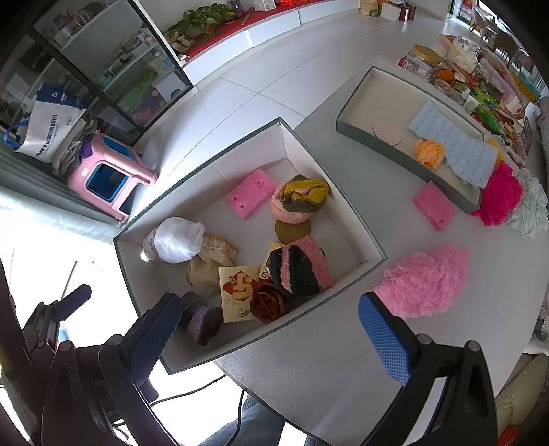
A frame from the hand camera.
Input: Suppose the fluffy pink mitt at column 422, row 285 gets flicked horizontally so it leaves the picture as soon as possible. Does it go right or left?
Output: right
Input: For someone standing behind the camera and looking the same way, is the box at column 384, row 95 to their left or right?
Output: right
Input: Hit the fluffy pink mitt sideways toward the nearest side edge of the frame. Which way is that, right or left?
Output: right
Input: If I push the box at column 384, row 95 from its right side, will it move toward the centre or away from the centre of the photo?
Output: toward the centre
